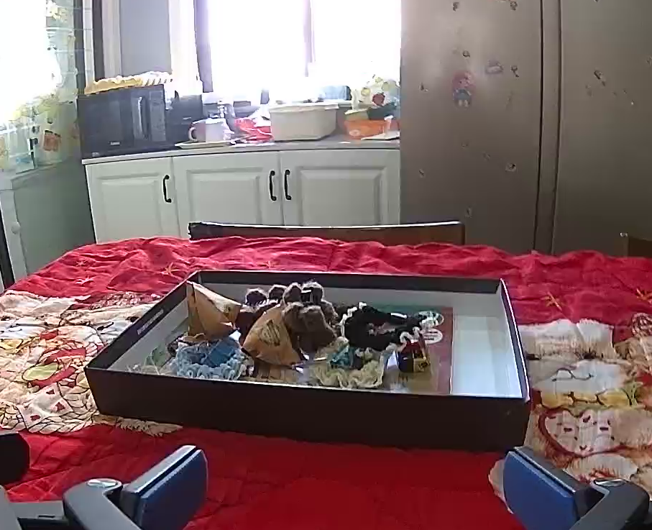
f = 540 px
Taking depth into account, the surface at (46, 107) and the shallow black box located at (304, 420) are 2.3 metres apart.
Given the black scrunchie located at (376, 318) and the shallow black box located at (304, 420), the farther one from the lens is the black scrunchie.
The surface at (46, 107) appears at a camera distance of 2.1 metres.
